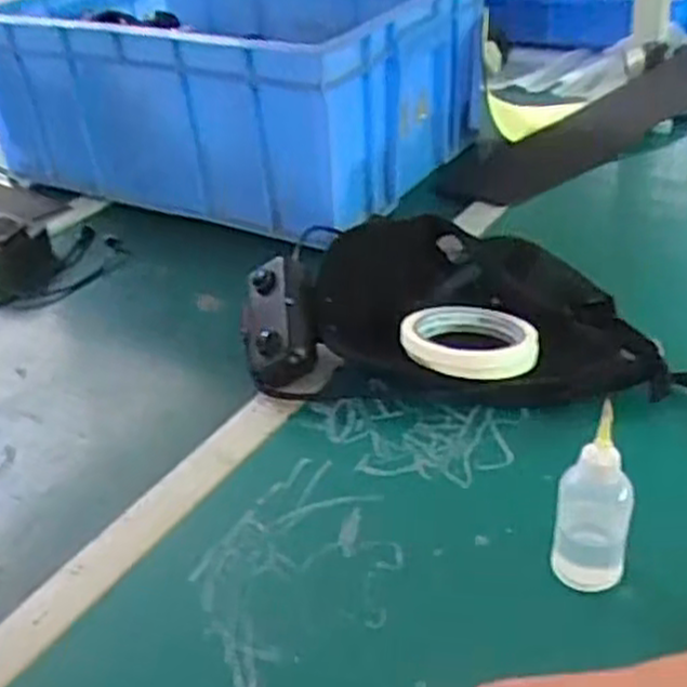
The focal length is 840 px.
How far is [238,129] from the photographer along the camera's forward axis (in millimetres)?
816

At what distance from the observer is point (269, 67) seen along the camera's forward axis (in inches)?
29.05

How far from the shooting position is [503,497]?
0.521 meters

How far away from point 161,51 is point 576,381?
0.499 m

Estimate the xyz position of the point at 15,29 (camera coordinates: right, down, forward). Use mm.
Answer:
(-343, -328, 883)

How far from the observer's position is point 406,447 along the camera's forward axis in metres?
0.564

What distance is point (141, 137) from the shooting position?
34.83 inches

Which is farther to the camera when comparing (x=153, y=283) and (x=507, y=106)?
(x=507, y=106)

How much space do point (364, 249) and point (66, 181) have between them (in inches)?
18.33

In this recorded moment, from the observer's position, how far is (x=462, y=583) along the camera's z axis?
46.8cm

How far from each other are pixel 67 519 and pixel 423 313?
29.4 cm

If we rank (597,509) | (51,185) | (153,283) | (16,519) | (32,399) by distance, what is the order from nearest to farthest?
(597,509) → (16,519) → (32,399) → (153,283) → (51,185)

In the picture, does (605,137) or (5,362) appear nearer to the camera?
(5,362)

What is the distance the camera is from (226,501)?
1.742 ft

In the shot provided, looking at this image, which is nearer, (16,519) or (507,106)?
(16,519)

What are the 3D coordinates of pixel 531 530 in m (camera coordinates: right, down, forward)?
(0.112, 0.112, 0.496)

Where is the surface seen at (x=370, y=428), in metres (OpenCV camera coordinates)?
(0.019, 0.060, 0.582)

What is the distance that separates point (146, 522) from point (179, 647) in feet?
0.344

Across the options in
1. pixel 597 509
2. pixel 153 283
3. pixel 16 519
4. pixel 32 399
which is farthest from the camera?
pixel 153 283

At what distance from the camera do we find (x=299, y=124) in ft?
2.600

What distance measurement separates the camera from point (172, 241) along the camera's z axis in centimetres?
88.9

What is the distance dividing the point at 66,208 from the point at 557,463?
67.0 cm

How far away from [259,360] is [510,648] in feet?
0.911
